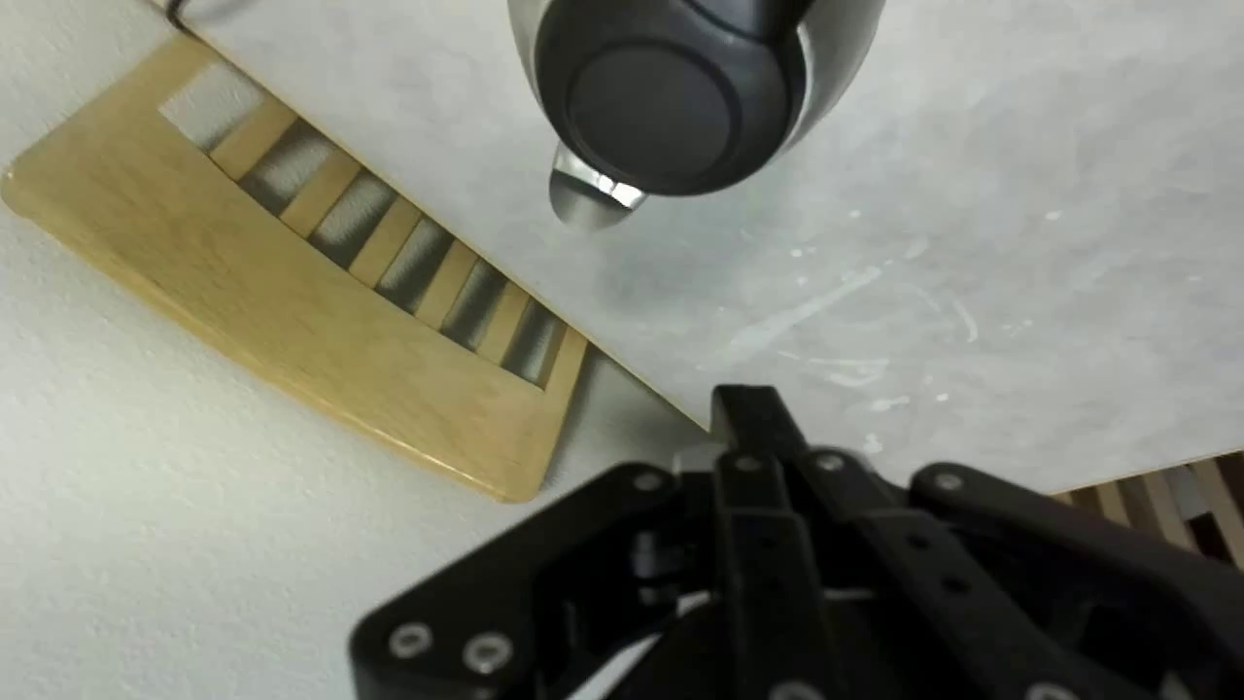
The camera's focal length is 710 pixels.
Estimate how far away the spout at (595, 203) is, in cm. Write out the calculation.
True span ≈ 3.4 cm
Endpoints: (550, 175), (622, 219)
Span in the image = √((622 − 550)² + (219 − 175)²) = 84 px
Distance from the camera = focal length × true span / span in the image = 710 × 3.4 / 84 = 28.7 cm
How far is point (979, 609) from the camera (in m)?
0.083
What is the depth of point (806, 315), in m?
0.594
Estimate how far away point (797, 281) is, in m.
0.567
